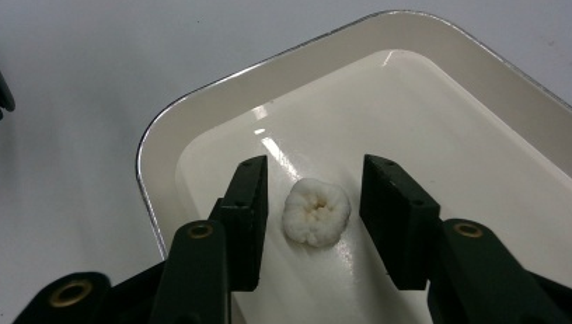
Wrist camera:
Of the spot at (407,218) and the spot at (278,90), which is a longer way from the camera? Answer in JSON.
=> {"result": "spot at (278,90)"}
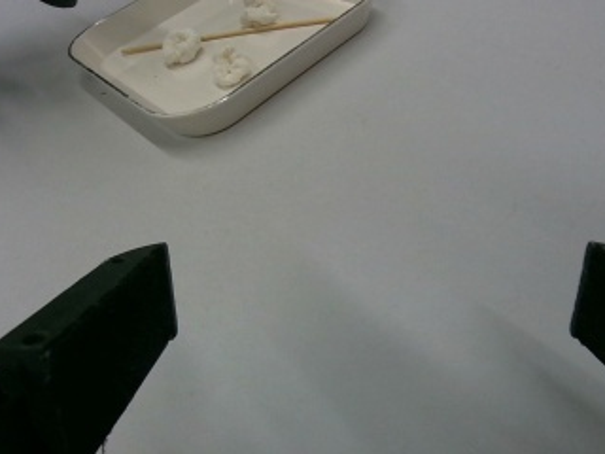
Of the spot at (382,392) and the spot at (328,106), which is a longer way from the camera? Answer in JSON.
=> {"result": "spot at (328,106)"}
